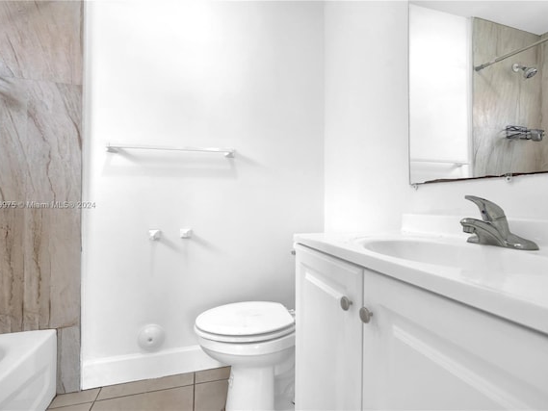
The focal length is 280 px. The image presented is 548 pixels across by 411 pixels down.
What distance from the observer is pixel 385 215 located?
3.92 ft

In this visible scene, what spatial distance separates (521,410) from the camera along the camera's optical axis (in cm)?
30

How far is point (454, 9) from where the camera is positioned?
939 millimetres

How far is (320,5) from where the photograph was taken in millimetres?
1758

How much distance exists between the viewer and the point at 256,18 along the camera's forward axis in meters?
1.64

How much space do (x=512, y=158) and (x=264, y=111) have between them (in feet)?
4.06

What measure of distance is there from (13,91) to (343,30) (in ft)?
5.47

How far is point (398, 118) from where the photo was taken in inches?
45.0

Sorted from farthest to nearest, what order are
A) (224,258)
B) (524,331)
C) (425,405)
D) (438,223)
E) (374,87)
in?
1. (224,258)
2. (374,87)
3. (438,223)
4. (425,405)
5. (524,331)

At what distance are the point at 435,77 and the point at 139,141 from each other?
138cm

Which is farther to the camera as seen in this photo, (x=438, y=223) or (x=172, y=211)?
(x=172, y=211)

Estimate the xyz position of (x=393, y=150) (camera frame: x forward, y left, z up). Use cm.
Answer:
(117, -51, 23)

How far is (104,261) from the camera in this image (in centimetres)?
142

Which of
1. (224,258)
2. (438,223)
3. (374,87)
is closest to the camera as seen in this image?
(438,223)

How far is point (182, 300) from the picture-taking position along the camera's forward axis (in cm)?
151

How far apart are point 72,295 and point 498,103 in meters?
1.87

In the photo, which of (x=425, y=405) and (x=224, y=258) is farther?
(x=224, y=258)

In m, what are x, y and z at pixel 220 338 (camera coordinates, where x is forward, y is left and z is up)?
(1.08, 0.21, -0.52)

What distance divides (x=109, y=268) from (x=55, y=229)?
0.30m

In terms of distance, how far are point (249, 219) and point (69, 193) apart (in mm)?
897

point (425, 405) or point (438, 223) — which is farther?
point (438, 223)

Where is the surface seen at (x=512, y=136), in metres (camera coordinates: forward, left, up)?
(0.74, -0.65, 0.19)

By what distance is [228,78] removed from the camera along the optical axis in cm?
160
